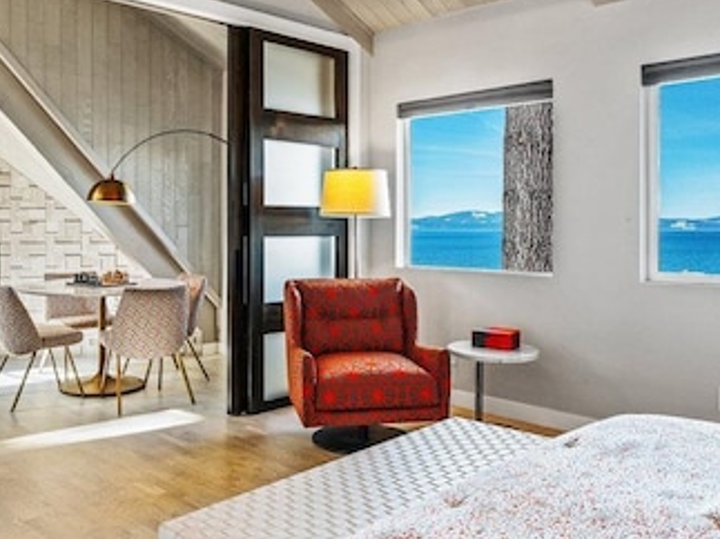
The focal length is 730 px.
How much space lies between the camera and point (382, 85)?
5105 mm

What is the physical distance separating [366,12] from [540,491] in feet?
13.0

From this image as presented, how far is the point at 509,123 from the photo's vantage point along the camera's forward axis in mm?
4528

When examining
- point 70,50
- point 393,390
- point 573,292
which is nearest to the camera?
point 393,390

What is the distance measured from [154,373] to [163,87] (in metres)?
2.74

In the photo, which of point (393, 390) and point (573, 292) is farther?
point (573, 292)

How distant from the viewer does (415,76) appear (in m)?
4.90

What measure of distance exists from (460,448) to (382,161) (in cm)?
299

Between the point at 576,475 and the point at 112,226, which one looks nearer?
the point at 576,475

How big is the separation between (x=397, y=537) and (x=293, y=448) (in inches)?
99.4

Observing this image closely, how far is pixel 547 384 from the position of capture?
4.39m

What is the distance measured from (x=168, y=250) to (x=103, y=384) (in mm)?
1884

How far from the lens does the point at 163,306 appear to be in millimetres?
4506

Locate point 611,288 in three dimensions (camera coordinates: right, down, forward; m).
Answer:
(1.36, 0.10, 4.12)

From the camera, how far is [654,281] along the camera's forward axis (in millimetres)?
3989

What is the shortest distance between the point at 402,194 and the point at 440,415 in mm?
1849

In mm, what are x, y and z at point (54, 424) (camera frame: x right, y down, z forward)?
(-1818, 919, 4191)

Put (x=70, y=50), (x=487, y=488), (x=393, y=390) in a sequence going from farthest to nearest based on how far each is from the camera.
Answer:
(x=70, y=50)
(x=393, y=390)
(x=487, y=488)

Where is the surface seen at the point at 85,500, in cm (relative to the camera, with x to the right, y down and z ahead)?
(-118, 99, 304)

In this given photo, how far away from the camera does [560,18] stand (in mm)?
4243

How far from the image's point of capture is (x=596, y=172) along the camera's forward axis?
4.16m

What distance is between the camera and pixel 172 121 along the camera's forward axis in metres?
6.80
